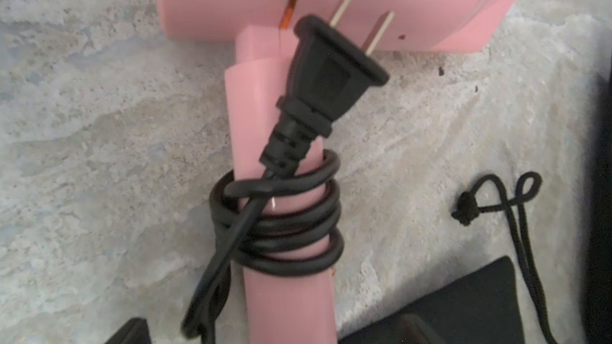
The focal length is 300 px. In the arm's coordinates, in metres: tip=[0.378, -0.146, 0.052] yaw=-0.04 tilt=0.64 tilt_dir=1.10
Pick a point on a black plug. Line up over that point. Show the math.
Black plug: at (333, 70)
Going straight down, the gripper lands at: (274, 325)
Error right in the image ≈ 0.008 m
Error up in the image ≈ 0.071 m
Image right, in the arm's axes = (cos(yaw), sin(yaw)) = (cos(-0.04), sin(-0.04)) = (0.999, -0.040)
Image up, in the arm's axes = (-sin(yaw), cos(yaw)) = (0.040, 0.999)
Move = error right × image right + error up × image up = 0.008 × (0.999, -0.040) + 0.071 × (0.040, 0.999) = (0.011, 0.071) m
Goal = tip + move = (0.378, -0.146) + (0.011, 0.071) = (0.389, -0.075) m
Distance to move = √(0.011² + 0.071²) = 0.072 m
Lined up to begin with (within 0.02 m)? 0.072 ≥ 0.02, so no
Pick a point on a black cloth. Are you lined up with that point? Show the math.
Black cloth: at (471, 312)
Going straight down, the gripper lands at: (274, 325)
Error right in the image ≈ 0.112 m
Error up in the image ≈ -0.017 m, after correcting for the viewing angle (in raw pixels, the point is above the landing spot)
Image right, in the arm's axes = (cos(yaw), sin(yaw)) = (cos(-0.04), sin(-0.04)) = (0.999, -0.040)
Image up, in the arm's axes = (-sin(yaw), cos(yaw)) = (0.040, 0.999)
Move = error right × image right + error up × image up = 0.112 × (0.999, -0.040) + (-0.017) × (0.040, 0.999) = (0.111, -0.021) m
Goal = tip + move = (0.378, -0.146) + (0.111, -0.021) = (0.489, -0.167) m
Distance to move = √(0.111² + (-0.021)²) = 0.113 m
Lined up (within 0.02 m)? 0.113 ≥ 0.02, so no
